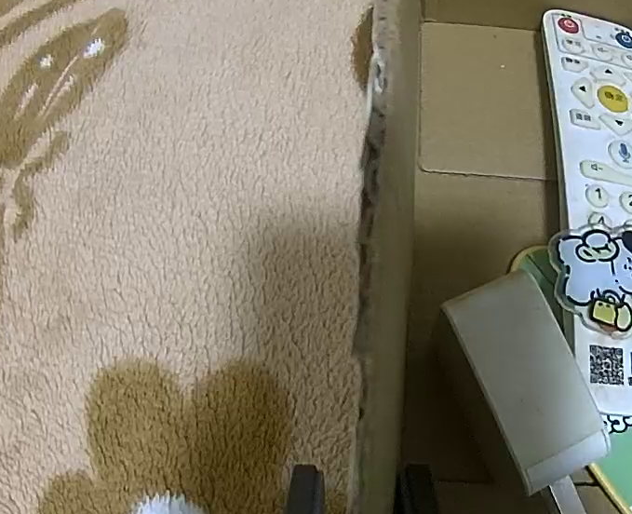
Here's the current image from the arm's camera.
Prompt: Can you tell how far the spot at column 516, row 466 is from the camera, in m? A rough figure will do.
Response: ~0.12 meters

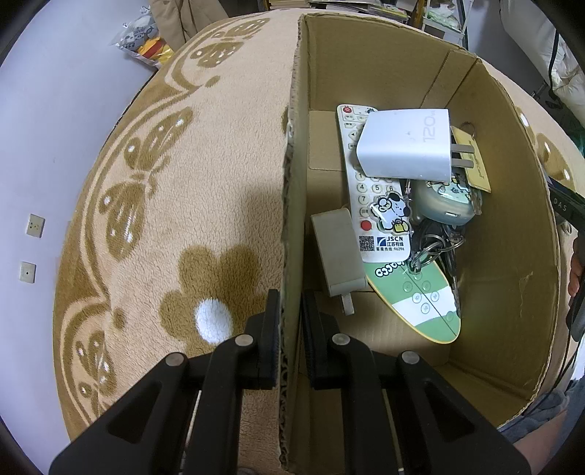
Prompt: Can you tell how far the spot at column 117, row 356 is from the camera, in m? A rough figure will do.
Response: ~0.17 meters

